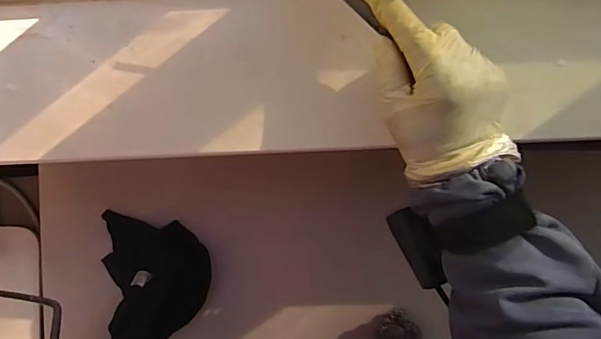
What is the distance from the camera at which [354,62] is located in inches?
15.81

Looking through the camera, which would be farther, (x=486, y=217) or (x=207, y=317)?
(x=207, y=317)

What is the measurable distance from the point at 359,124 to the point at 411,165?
0.05 m

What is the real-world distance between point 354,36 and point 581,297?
0.25 m

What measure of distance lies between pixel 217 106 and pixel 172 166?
0.30 meters

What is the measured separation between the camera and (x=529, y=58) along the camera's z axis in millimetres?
411

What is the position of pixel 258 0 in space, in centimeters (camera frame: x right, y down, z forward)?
(-3.5, -13.3, 38.7)

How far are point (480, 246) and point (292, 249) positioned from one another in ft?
1.18

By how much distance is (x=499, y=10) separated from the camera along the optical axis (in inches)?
16.06

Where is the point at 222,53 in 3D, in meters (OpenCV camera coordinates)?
(-0.065, -0.094, 0.391)

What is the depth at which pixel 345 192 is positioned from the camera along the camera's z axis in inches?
25.67

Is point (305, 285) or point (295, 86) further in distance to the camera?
point (305, 285)

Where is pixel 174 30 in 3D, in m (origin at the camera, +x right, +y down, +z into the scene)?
(-0.104, -0.112, 0.387)

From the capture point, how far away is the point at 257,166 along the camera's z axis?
67.8 centimetres

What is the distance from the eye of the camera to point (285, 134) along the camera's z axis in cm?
39.5

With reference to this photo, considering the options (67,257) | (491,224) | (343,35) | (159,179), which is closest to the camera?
(491,224)

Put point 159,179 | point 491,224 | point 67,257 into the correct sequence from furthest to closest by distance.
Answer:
point 159,179, point 67,257, point 491,224

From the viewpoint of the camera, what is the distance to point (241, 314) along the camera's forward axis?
69.3cm

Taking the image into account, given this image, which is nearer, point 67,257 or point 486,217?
point 486,217

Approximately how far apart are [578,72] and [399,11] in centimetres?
16.6

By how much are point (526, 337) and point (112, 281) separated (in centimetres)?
40.0

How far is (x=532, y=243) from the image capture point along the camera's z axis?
357mm

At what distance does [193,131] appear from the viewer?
0.40 m
